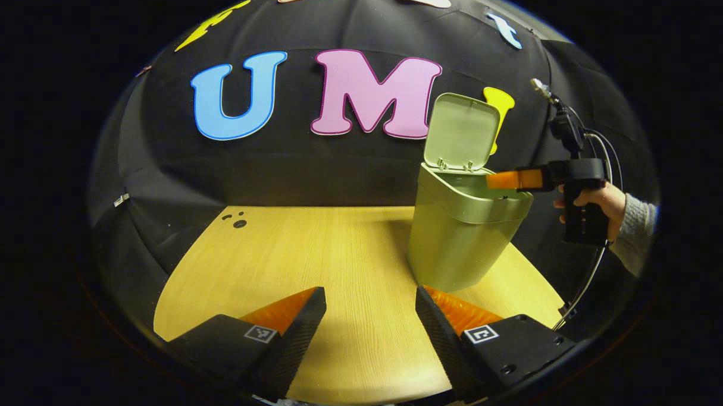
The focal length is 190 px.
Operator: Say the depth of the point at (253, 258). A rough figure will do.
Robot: approximately 0.42 metres
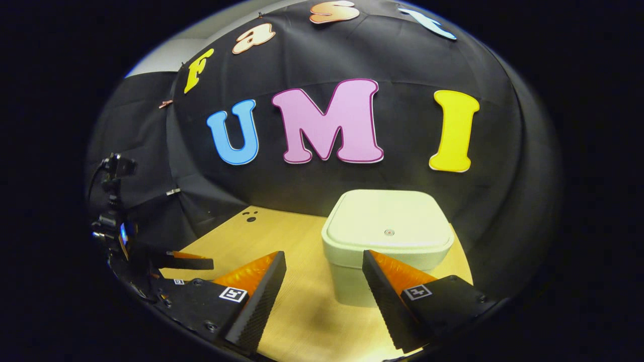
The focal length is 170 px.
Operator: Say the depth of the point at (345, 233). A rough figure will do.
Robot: approximately 0.22 metres
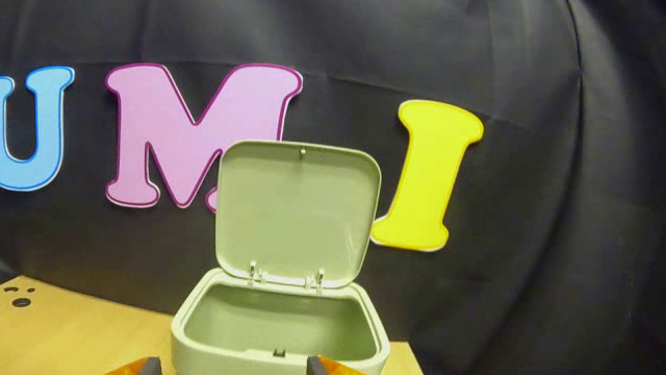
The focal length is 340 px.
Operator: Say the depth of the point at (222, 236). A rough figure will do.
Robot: approximately 0.40 metres
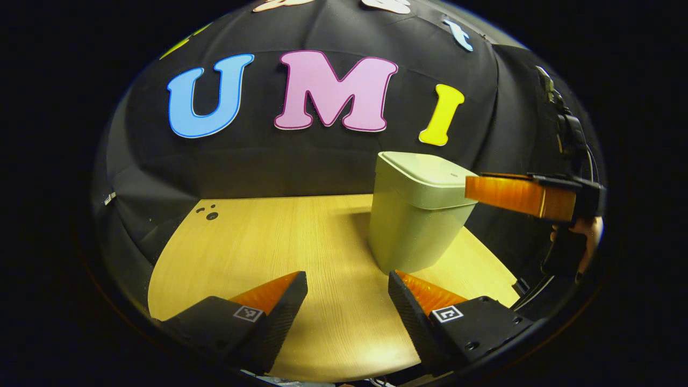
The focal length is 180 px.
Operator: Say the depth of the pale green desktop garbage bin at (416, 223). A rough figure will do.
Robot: approximately 0.26 metres
